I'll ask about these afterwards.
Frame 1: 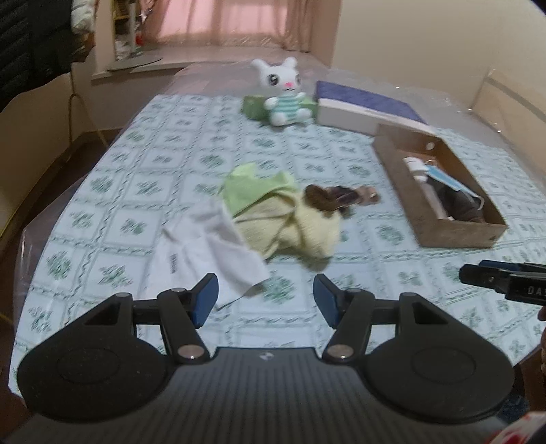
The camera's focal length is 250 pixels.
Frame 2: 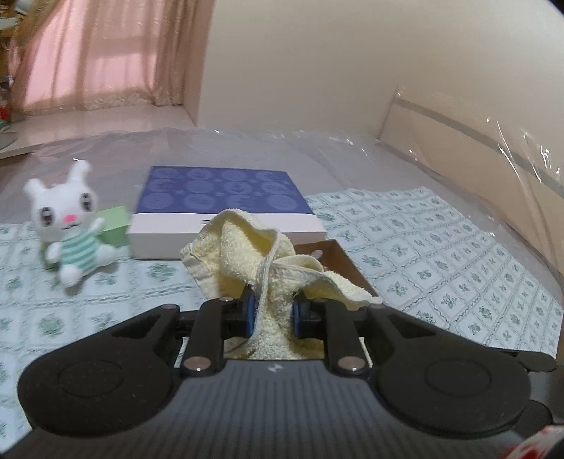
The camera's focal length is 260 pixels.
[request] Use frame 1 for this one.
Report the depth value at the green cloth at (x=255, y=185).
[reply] 320 millimeters
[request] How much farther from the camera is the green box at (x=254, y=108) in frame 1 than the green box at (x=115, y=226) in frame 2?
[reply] 201 millimeters
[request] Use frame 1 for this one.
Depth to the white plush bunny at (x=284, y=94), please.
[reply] 565 millimeters
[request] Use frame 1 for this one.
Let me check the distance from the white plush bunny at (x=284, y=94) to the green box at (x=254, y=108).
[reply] 91 millimeters
